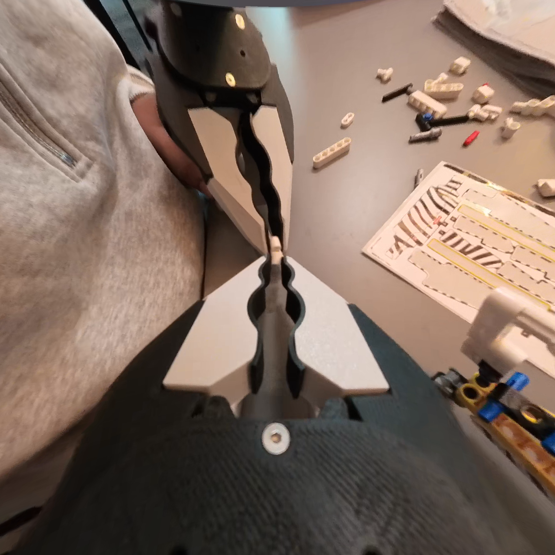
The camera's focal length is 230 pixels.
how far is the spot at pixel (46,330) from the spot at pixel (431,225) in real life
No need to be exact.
25cm
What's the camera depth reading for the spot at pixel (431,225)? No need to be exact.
17cm
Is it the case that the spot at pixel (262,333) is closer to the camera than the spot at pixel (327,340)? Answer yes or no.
no
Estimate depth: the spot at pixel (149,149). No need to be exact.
18cm
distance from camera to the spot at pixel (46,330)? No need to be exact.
12cm
